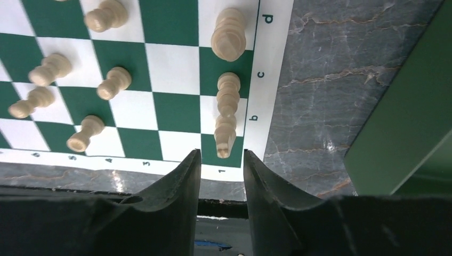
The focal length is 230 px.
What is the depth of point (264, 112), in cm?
18.3
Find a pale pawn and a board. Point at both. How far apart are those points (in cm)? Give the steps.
Pale pawn: pixel (93, 125), depth ≈ 18.8 cm
Board: pixel (159, 117), depth ≈ 19.1 cm
Offset in the image plane ≈ 5.4 cm
Depth offset = 19.1 - 18.8 = 0.3 cm
Total distance = √(offset in the image plane² + depth offset²) = √(5.4² + 0.3²) = 5.4 cm
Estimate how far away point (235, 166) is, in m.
0.219
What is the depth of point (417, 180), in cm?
20.5
